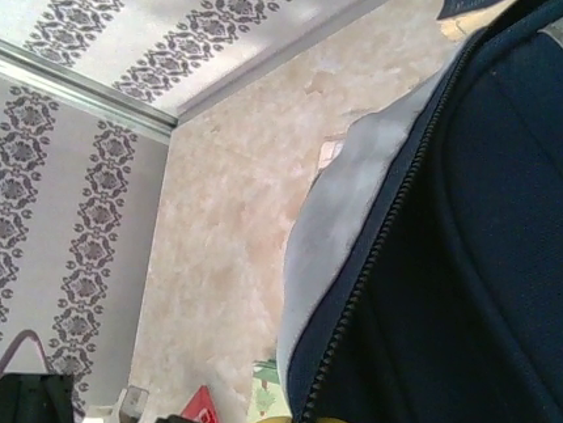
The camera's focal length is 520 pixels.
* **lens-to-point 151,24 distance:** 69.5 cm.
* **camera range gap point 151,405 over point 343,97:** 13.4 cm.
* **estimated 3D distance, point 343,97 to point 375,68:** 4.5 cm.
* **point 293,126 depth estimate:** 60.3 cm.
* **distance from camera to point 173,409:** 63.6 cm.
* **point 345,110–point 173,409 distance:** 41.8 cm.
* **depth reading for point 375,68:** 52.0 cm.
